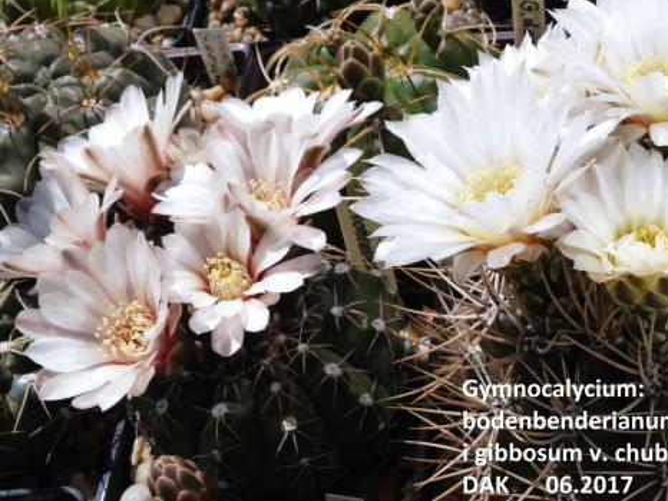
[request] How much larger is the depth of the globular cactus at [384, 63] than that of pixel [231, 395]? Round it. Write numbers in words.
[reply] seven centimetres
[request] Camera-to-pixel [43, 256] range? Round it. Write numbers in words.
[reply] thirty-nine centimetres
[request] Given 100 centimetres, is pixel [320, 365] nearer the camera than that?
[reply] yep
